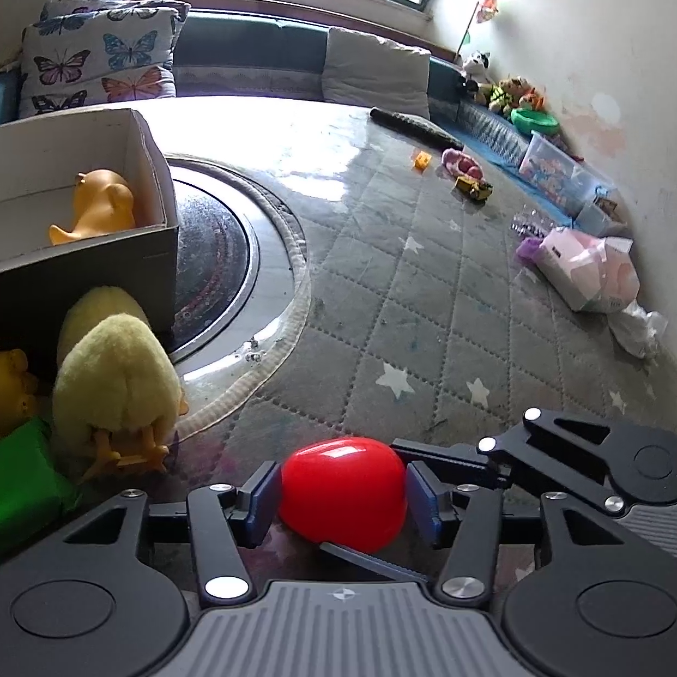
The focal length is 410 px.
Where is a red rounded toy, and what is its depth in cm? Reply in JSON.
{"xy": [344, 493], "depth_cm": 14.6}
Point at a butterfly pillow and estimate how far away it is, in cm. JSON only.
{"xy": [92, 77], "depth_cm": 91.9}
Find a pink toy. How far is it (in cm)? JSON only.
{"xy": [459, 163], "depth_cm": 51.2}
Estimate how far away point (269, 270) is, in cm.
27.2
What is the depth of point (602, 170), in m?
1.575
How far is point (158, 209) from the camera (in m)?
0.173
